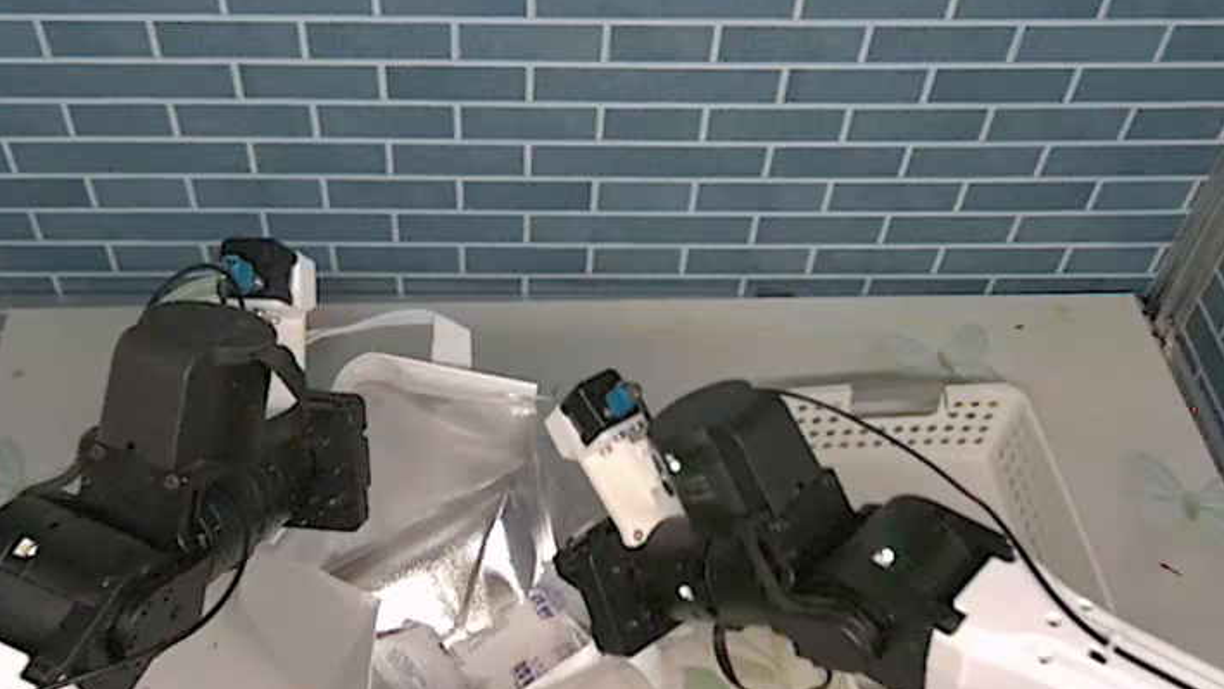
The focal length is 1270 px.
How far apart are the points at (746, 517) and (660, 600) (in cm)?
9.9
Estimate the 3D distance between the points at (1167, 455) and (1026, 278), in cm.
22.8
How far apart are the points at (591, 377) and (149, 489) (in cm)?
26.7
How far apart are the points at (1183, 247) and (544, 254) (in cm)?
61.7
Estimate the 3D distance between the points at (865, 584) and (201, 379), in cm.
29.6
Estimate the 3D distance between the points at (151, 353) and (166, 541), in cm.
7.9
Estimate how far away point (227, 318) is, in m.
0.551
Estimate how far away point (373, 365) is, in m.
0.729
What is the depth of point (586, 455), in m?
0.706
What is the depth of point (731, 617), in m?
0.653
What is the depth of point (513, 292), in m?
1.281
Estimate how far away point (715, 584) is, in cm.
64.6
